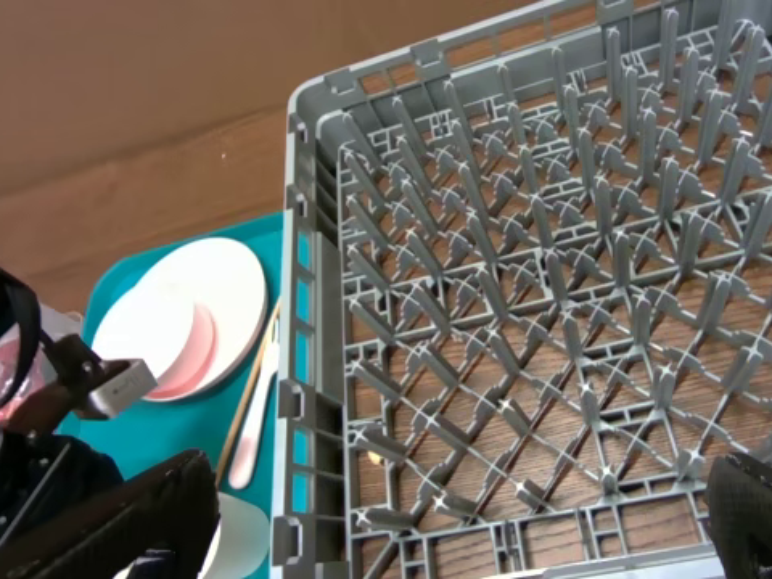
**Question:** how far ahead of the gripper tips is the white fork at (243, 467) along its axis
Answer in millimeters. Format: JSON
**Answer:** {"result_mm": 282}

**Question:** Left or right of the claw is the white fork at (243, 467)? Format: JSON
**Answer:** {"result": "left"}

